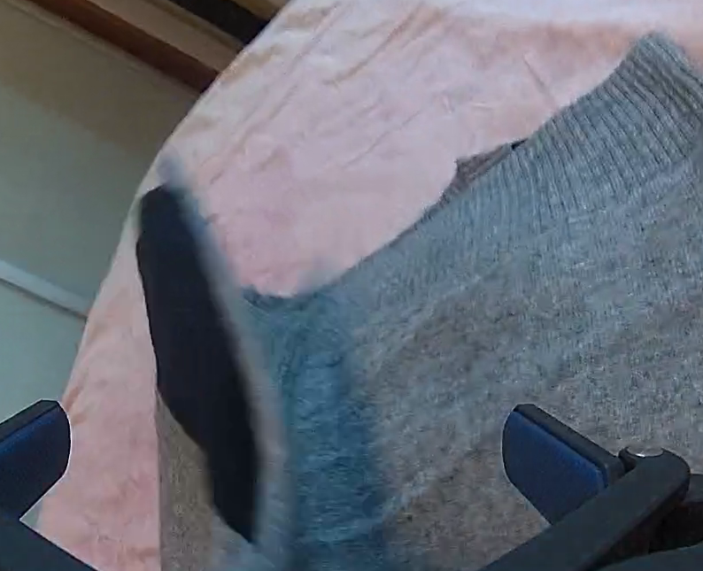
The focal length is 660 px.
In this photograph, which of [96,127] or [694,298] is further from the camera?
[96,127]

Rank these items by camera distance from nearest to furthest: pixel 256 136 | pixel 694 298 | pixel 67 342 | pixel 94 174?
pixel 694 298 → pixel 256 136 → pixel 67 342 → pixel 94 174

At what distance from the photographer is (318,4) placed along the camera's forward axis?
57.2cm

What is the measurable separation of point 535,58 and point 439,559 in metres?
0.215

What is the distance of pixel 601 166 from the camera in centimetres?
21.7

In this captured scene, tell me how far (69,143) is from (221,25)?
39.5 centimetres

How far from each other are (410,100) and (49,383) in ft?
2.711

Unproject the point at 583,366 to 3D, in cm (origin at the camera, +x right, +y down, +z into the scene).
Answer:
(7.2, 2.5, 19.4)

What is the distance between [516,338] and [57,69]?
4.573 ft

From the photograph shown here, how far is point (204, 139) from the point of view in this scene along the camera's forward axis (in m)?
0.691

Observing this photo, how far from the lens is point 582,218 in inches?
8.59

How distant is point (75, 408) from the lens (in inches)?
26.23

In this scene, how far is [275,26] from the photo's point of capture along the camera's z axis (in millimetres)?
665

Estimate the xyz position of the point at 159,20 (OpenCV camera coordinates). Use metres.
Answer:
(-0.449, -0.630, 1.434)

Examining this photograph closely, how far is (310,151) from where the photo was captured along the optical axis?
1.468 ft

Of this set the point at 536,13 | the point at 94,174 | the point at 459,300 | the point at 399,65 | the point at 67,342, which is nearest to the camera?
the point at 459,300

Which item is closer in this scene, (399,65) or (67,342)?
(399,65)

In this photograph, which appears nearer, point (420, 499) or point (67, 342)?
point (420, 499)

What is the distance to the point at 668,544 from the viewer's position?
0.260 feet

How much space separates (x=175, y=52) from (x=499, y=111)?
4.534 ft

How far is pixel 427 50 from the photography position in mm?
369

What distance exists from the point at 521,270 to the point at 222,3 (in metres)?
1.132

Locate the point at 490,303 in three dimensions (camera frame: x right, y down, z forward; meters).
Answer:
(0.051, 0.007, 0.236)
